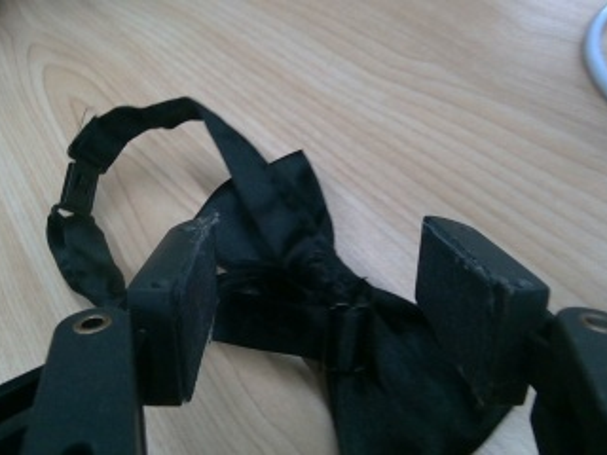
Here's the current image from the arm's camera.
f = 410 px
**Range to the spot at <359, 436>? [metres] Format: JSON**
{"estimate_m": 0.085}

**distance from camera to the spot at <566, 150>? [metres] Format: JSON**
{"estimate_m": 0.146}

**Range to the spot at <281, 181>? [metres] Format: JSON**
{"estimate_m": 0.116}

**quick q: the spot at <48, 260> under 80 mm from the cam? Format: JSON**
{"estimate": false}

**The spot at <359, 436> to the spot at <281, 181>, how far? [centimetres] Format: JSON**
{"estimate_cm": 6.6}

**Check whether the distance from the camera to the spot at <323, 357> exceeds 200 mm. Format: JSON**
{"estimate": false}

